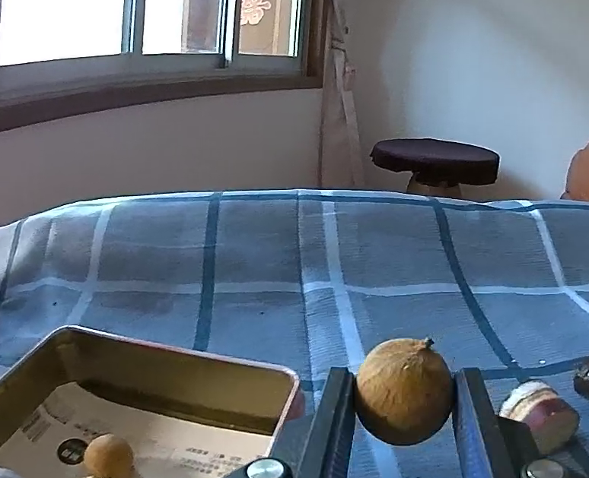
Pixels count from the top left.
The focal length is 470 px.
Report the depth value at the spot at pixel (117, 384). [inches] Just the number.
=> 9.9
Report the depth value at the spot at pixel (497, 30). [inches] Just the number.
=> 85.5
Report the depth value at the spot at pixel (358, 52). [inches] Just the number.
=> 101.4
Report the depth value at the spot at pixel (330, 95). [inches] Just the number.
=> 96.4
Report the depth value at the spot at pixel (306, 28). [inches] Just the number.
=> 88.7
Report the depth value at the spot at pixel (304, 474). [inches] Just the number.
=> 3.1
